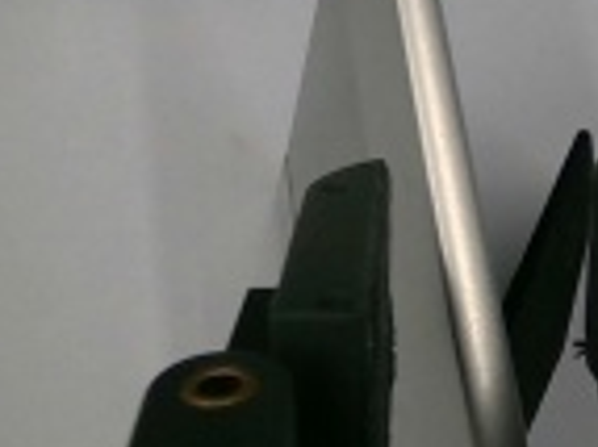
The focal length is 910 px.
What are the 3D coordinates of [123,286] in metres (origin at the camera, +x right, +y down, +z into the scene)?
(-0.049, 0.018, 0.272)

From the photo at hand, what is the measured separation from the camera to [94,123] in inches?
11.36

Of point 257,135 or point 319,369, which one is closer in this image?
point 319,369

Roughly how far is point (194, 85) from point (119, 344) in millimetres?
82

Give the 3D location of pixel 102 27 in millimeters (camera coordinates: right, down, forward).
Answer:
(-62, -64, 299)

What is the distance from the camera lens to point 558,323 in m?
0.247

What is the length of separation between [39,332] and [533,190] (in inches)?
5.81

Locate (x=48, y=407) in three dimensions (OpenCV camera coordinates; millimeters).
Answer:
(-68, 50, 264)

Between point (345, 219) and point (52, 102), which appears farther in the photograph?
point (52, 102)

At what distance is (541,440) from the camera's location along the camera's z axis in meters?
0.242

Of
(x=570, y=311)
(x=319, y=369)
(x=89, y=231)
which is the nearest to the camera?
(x=319, y=369)

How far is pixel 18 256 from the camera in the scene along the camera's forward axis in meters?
0.279

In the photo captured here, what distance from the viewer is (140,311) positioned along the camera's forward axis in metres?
0.269

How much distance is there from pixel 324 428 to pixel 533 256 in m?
0.188

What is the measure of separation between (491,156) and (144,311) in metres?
0.110

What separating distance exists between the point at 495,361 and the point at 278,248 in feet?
0.598

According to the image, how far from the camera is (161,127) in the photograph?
0.285 m

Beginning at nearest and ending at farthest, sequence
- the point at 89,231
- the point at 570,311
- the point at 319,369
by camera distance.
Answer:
1. the point at 319,369
2. the point at 570,311
3. the point at 89,231

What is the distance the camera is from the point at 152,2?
0.299 metres

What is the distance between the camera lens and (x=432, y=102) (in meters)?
0.104

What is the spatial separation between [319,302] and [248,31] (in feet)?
0.742

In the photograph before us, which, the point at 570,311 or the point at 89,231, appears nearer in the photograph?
the point at 570,311

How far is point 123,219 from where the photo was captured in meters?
0.278
